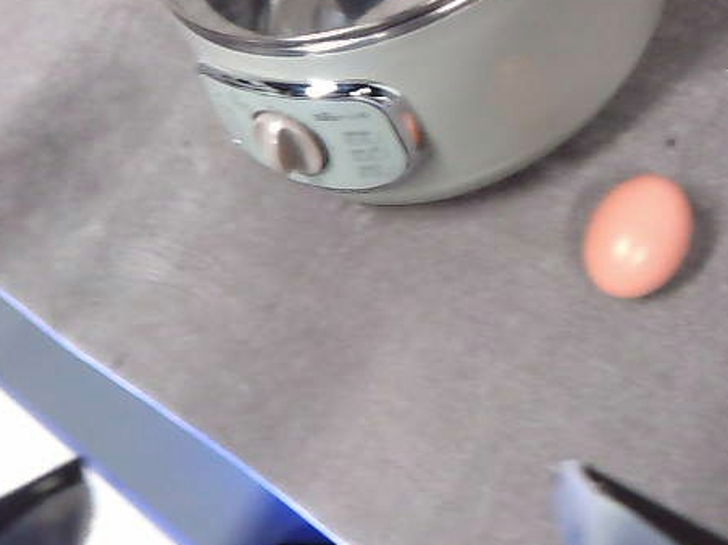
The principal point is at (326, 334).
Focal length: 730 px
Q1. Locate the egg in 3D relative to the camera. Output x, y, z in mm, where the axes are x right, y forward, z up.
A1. 139, 322, 48

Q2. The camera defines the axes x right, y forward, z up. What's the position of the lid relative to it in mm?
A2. -29, 446, 203

